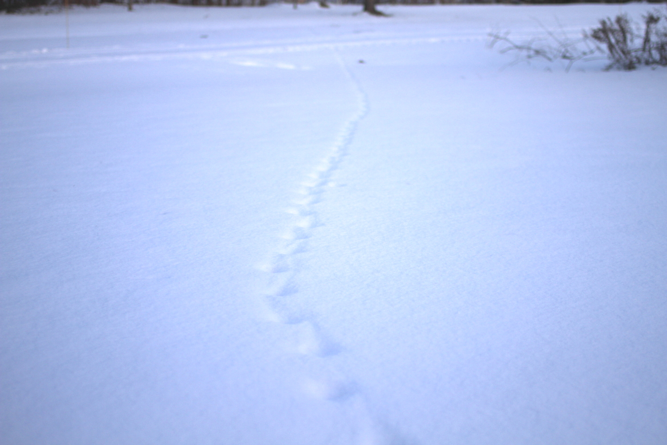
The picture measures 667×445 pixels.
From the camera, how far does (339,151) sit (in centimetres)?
236

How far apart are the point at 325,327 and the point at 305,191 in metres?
0.89

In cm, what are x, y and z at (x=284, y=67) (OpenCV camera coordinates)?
(-60, -189, 531)

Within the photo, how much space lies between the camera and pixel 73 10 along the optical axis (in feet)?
48.3

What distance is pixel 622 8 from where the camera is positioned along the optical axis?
14.9 metres

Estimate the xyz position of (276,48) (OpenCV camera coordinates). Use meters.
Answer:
(-0.91, -2.78, 6.95)

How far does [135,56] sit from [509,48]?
513 centimetres

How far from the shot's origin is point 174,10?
15.6 m

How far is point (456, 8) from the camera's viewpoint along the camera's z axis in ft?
59.2

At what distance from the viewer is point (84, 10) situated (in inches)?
589

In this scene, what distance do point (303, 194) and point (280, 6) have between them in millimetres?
18953

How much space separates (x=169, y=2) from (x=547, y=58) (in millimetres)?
17434

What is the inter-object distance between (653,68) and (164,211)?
17.1 feet

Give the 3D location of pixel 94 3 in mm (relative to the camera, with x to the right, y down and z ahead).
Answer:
(-8668, -7911, 15727)

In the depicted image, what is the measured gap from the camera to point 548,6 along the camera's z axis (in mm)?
17062

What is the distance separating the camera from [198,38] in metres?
8.21

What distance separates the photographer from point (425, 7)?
19594 millimetres
